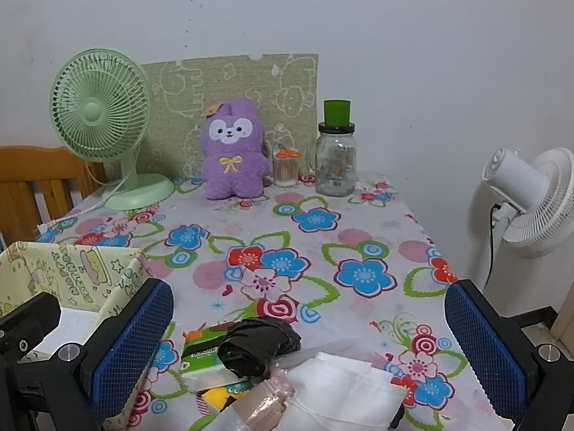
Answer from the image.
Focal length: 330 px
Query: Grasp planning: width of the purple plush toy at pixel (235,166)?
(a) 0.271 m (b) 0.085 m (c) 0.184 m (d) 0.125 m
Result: d
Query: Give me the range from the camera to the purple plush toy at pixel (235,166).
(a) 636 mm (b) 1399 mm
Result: a
